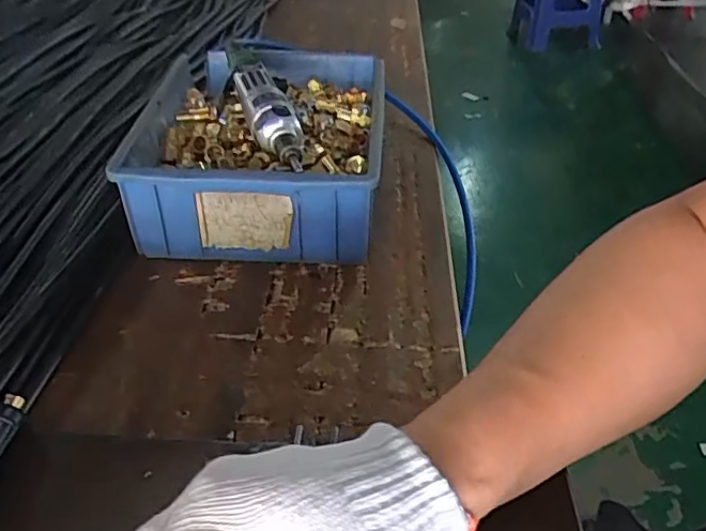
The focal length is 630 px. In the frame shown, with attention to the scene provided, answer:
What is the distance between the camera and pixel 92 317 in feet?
1.499

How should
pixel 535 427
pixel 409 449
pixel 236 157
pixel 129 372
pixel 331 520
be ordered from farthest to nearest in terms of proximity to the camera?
pixel 236 157 → pixel 129 372 → pixel 535 427 → pixel 409 449 → pixel 331 520

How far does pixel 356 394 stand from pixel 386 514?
0.606 ft

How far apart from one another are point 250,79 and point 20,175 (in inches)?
9.64

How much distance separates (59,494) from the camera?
328 mm

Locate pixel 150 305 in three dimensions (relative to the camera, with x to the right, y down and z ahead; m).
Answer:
(-0.152, 0.030, 0.474)

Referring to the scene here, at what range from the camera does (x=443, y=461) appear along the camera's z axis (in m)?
0.248

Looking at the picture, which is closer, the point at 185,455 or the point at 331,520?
the point at 331,520

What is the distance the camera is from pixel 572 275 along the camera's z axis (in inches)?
13.84

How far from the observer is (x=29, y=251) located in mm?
502

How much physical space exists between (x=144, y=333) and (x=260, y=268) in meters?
0.107

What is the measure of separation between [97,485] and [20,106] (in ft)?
1.678

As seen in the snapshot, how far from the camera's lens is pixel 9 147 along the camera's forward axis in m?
0.641

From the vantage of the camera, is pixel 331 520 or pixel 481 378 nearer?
pixel 331 520

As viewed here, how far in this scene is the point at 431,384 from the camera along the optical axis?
41.8cm

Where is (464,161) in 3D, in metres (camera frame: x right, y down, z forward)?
(0.428, -0.400, 2.432)

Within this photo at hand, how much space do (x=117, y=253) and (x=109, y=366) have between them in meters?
0.124

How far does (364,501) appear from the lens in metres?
0.225

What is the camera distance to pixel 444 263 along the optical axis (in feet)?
1.725

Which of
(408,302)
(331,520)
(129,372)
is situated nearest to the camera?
(331,520)

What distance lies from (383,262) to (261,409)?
0.177 m

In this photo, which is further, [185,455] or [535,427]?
[185,455]

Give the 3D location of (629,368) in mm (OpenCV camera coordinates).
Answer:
(136, 51, 311)
